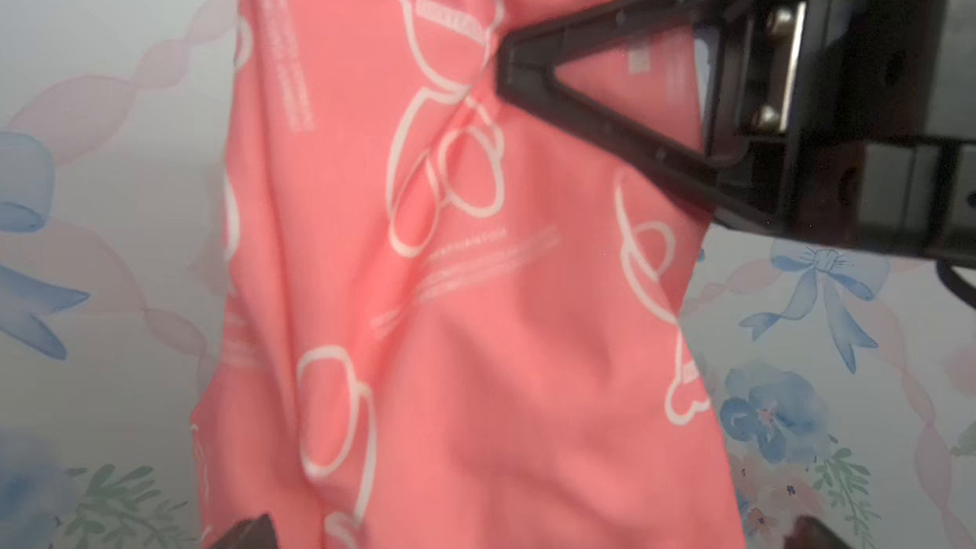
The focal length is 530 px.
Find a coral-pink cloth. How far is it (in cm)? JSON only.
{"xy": [458, 418], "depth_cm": 13.2}
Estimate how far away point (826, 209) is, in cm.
11.2
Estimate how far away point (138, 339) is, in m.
0.42
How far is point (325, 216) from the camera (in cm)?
11.9
